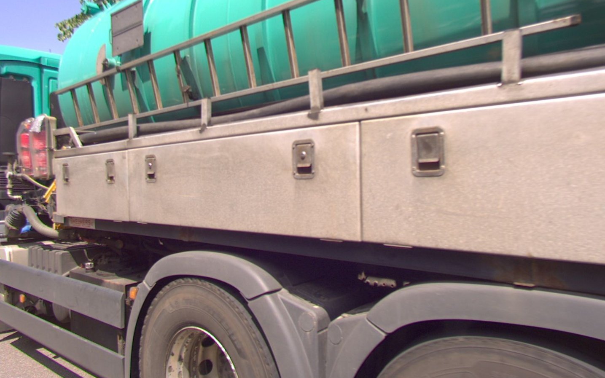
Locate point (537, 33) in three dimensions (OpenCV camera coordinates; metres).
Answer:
(0.75, -0.48, 1.36)

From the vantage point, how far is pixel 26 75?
401cm

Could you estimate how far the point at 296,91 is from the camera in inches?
83.6

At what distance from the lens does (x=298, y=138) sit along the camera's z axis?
1769 millimetres

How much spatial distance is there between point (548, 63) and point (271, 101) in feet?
4.06

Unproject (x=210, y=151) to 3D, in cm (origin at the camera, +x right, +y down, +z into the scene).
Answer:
(-40, -16, 183)

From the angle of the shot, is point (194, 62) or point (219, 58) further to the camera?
point (194, 62)

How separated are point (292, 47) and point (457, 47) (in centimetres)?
91

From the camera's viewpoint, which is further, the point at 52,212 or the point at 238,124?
the point at 52,212

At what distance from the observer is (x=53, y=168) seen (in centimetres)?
360

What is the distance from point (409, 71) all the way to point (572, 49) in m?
0.43

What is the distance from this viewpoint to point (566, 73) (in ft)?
3.50

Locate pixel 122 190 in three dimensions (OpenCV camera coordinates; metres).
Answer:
(-0.95, 0.01, 2.19)

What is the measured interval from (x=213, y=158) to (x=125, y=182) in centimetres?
78

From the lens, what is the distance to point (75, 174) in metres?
3.51

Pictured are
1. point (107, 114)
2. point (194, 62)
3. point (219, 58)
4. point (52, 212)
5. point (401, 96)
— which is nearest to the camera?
point (401, 96)

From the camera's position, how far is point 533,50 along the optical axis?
43.6 inches

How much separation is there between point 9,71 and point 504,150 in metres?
4.49

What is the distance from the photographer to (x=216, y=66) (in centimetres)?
231

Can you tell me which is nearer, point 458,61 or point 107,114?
point 458,61

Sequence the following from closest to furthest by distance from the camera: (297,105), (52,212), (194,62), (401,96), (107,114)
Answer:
1. (401,96)
2. (297,105)
3. (194,62)
4. (107,114)
5. (52,212)

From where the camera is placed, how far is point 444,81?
1100mm

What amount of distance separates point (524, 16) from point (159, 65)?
2120mm
